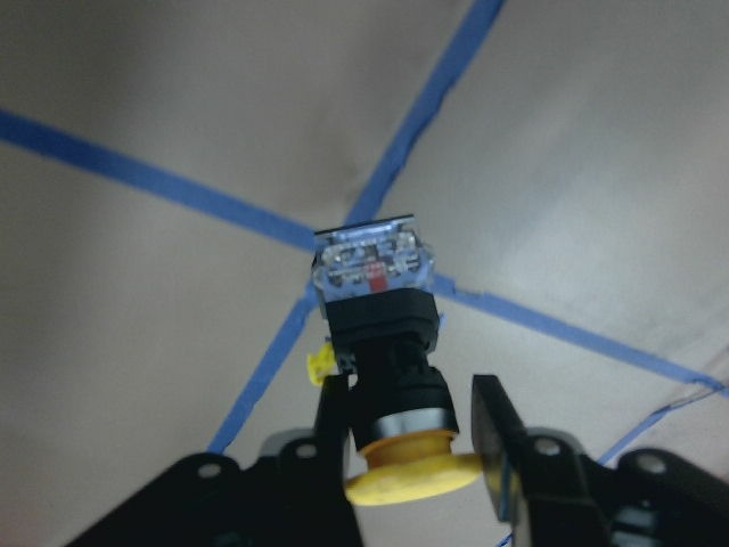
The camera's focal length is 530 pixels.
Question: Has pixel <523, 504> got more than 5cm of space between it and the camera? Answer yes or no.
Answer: yes

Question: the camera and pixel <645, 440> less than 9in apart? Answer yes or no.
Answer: no

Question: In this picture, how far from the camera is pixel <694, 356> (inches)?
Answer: 11.0in

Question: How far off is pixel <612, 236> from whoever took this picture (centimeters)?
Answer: 21.7cm

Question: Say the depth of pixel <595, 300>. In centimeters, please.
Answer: 23.9cm

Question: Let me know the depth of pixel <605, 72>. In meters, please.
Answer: 0.174m

